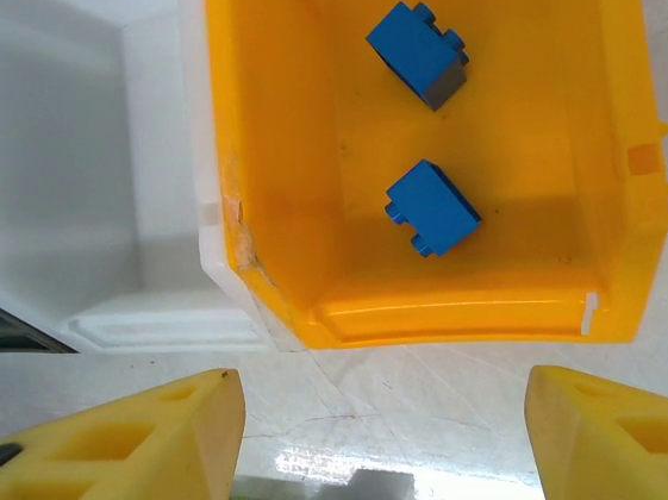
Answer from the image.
<question>In a vertically flipped version of this photo, is the orange-yellow bin at pixel (549, 136) on the left or right?</question>
<answer>right</answer>
<question>Suppose the image is cut in two down the middle and only the left piece is saved. Is the part of the white container at pixel (101, 270) in the saved piece?</question>
<answer>yes</answer>
